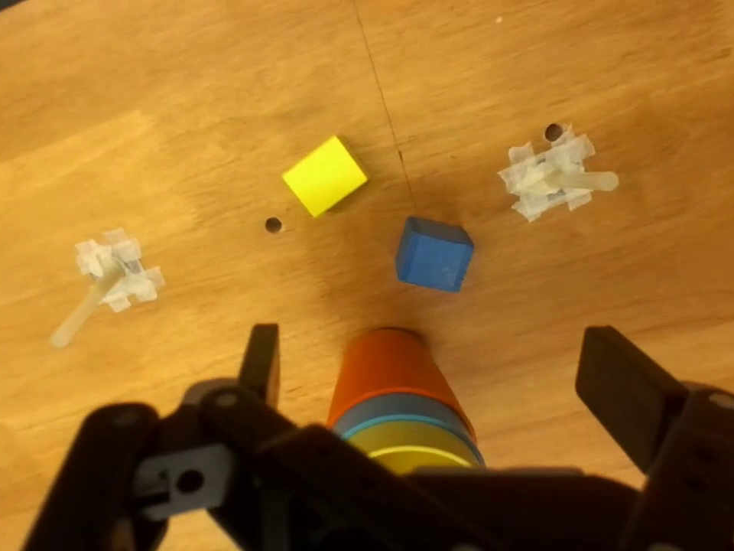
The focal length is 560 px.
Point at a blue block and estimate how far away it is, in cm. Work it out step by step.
Location: (434, 255)
Edges: (399, 247), (469, 263)
Span in the image = √((469 - 399)² + (263 - 247)²) = 72 px
Actual span ≈ 3.8 cm
Distance from the camera = focal length × actual span / span in the image = 560 × 3.8 / 72 = 29.6 cm
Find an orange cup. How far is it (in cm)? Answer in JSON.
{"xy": [392, 370], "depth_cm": 28.3}
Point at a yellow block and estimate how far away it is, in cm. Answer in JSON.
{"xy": [324, 176], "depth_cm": 28.5}
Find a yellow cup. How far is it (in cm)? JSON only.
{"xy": [419, 448], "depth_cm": 22.0}
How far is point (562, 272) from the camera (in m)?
0.33
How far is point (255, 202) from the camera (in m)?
0.32
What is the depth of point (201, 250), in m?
0.33
